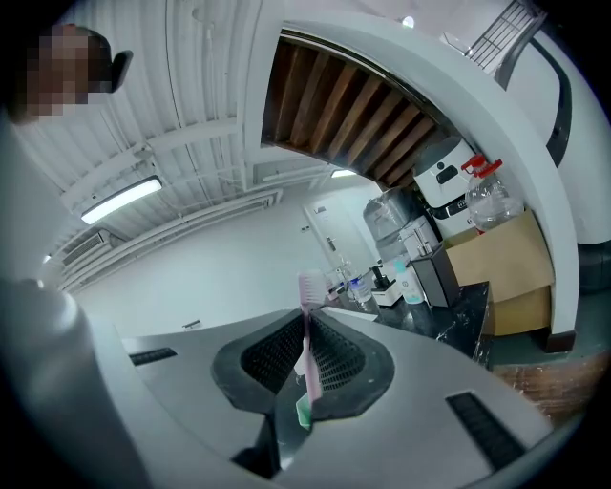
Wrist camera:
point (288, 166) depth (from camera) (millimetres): 2523
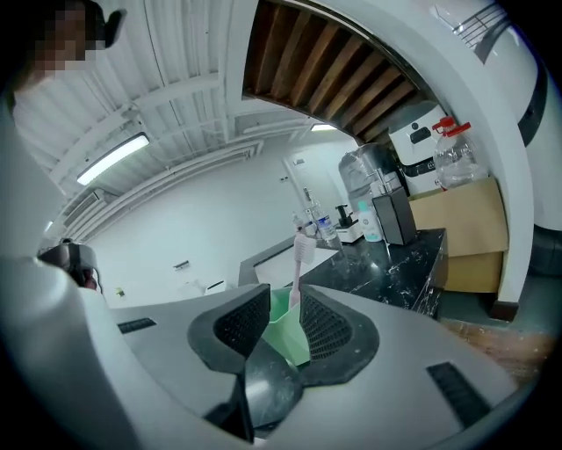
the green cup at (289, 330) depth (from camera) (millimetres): 126
